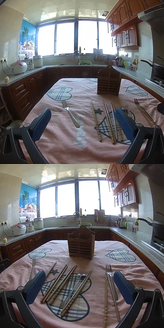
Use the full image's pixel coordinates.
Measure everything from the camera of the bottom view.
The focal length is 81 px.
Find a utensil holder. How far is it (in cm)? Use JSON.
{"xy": [81, 243], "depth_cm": 44.0}
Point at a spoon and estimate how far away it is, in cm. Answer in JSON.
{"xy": [73, 288], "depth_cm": 25.0}
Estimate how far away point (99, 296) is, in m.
0.214
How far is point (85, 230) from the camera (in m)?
0.472
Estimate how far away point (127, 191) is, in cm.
97.6
